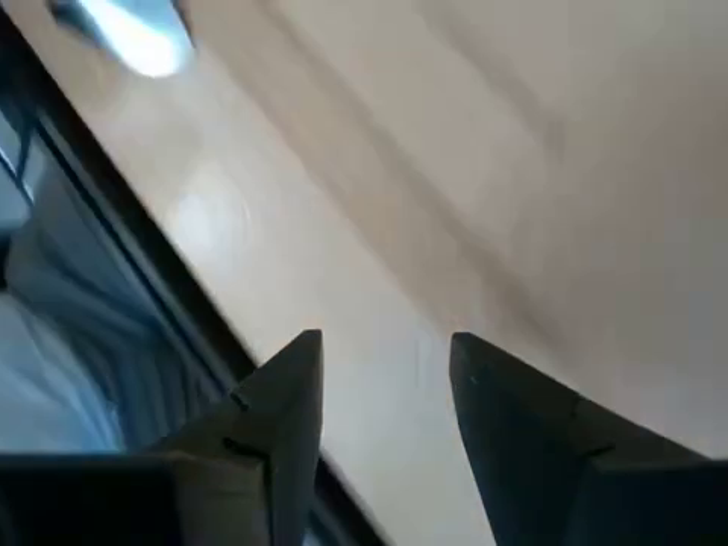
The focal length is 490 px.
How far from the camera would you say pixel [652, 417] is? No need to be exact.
101 millimetres
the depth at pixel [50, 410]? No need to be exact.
529 millimetres
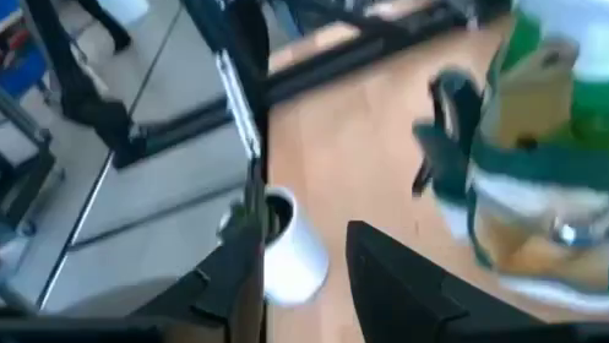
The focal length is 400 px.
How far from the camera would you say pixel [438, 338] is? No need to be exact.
63 millimetres
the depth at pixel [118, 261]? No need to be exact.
1833 millimetres
